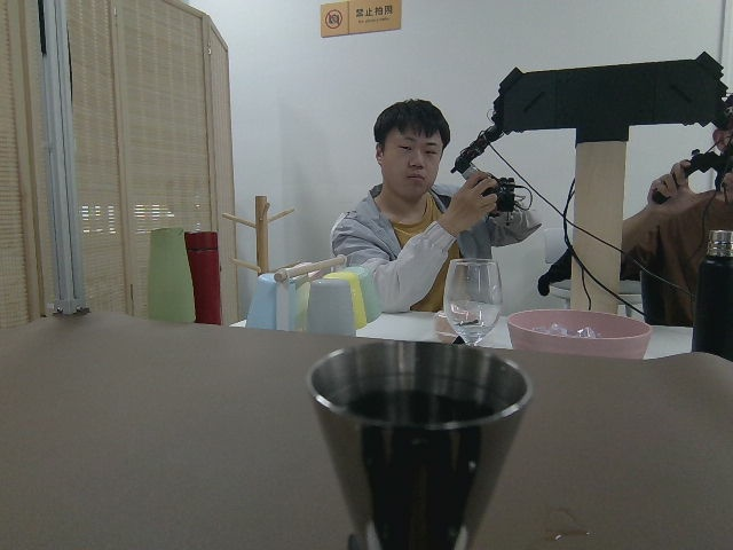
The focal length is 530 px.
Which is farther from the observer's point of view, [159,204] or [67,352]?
[159,204]

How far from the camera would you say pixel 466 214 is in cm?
123.1

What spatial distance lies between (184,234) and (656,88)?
0.930 metres

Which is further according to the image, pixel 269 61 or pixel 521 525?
pixel 269 61

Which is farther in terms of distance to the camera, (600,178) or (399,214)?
(399,214)

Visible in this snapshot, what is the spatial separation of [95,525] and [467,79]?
8.038 feet

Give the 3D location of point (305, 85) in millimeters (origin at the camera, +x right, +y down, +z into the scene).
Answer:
(-303, -944, 2612)

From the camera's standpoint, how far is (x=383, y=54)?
98.15 inches

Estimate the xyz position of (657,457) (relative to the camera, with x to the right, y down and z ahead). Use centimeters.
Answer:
(19.0, 11.7, 34.7)

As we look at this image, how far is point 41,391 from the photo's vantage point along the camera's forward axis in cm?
47.6

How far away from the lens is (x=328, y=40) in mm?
2549

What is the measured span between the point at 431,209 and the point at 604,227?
0.488 metres

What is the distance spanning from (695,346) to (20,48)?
57.36 inches

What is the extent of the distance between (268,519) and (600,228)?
1.012 m

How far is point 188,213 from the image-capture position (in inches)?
72.69

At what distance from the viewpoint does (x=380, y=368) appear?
0.539ft

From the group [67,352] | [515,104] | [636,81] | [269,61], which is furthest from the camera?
[269,61]

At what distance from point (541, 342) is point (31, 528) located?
0.591 metres

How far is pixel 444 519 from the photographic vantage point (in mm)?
129

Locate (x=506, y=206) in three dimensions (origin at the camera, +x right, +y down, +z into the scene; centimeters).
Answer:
(33.4, -17.0, 127.3)

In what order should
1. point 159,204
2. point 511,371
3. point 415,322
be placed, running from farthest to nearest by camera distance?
1. point 159,204
2. point 415,322
3. point 511,371

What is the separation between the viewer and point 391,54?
2484 mm

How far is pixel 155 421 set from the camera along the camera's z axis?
411 mm
